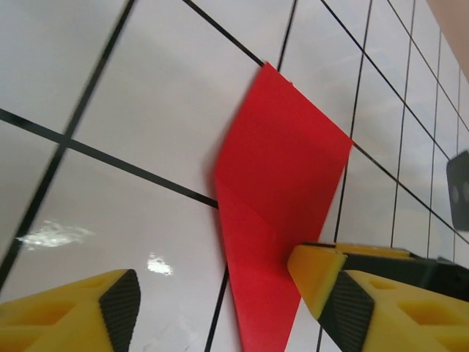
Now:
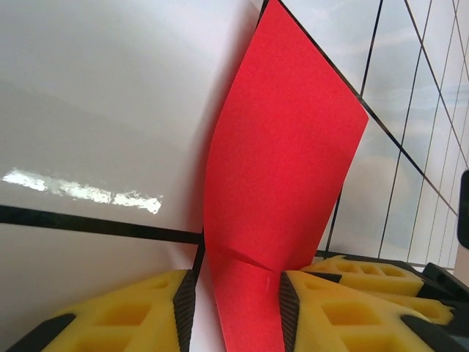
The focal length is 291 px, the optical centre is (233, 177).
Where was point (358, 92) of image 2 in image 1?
[347, 134]
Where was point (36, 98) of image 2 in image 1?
[168, 125]
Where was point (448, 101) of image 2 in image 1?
[444, 146]
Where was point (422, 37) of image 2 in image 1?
[404, 98]
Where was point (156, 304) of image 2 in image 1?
on the gripper
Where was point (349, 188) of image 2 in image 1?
[348, 203]
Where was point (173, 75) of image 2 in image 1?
[225, 118]
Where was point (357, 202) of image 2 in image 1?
[357, 216]
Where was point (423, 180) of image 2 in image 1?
[430, 214]
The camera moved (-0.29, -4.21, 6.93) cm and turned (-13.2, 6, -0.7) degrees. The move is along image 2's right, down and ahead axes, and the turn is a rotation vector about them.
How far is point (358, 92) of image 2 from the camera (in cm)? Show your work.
Same point in image 1: (347, 134)
Lens distortion: small
Without the rotation = (347, 134) rotated by (13.2, -6, 0.7) degrees = (320, 66)
Parallax in x = 320 - 358 = -38 px
Pixels from centre = 320 - 233 = 87 px
Depth = (focal length * move right - pixels from centre * move ahead) / parallax = (291 * (-0.29) - 87 * 6.93) / (-38) = (-84.39 - 602.91) / (-38) = -687.3 / (-38) = 18.1 cm
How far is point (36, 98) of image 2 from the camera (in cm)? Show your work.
Same point in image 1: (168, 125)
Lens distortion: small
Without the rotation = (168, 125) rotated by (13.2, -6, 0.7) degrees = (130, 47)
Parallax in x = 130 - 36 = 94 px
Pixels from centre = 130 - 233 = -103 px
Depth = (focal length * move right - pixels from centre * move ahead) / parallax = (291 * (-0.29) - (-103) * 6.93) / 94 = (-84.39 - (-713.79)) / 94 = 629.4 / 94 = 6.7 cm
